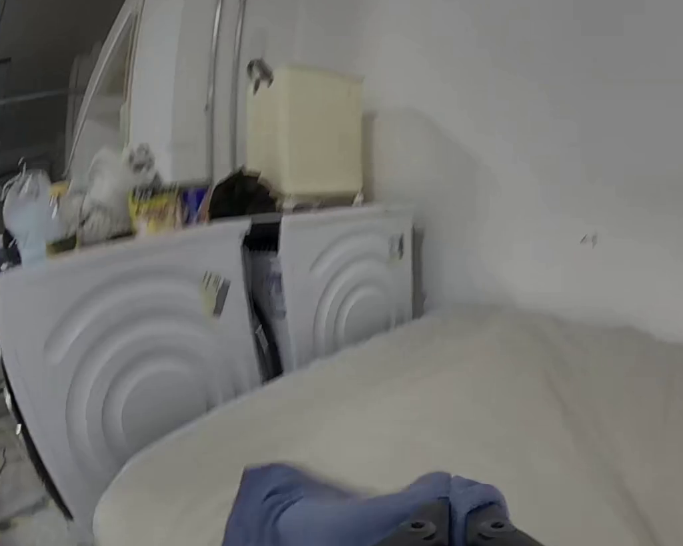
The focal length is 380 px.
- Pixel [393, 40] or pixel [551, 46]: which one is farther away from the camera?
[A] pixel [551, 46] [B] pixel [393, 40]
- [B]
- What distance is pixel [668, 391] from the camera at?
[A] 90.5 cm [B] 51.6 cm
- [B]
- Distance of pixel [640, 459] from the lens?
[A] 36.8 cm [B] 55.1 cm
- [A]
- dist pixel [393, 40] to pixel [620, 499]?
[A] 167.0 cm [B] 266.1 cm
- [A]
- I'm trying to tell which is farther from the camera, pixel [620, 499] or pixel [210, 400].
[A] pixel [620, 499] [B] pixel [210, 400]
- [B]
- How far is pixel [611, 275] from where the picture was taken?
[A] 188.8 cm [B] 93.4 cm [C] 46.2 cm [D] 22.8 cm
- [B]
